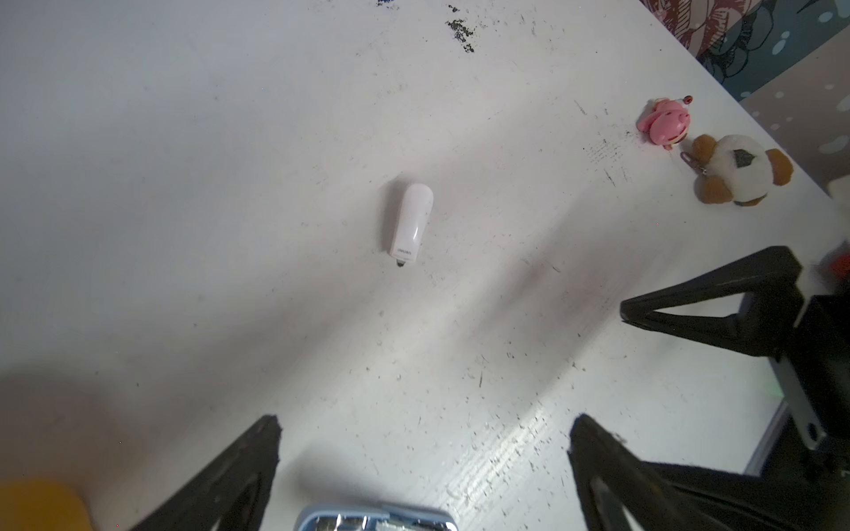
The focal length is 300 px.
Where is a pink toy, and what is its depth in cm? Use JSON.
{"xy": [665, 124], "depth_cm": 32.9}
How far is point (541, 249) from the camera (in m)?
0.287
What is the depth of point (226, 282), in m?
0.231
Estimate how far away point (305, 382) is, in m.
0.222
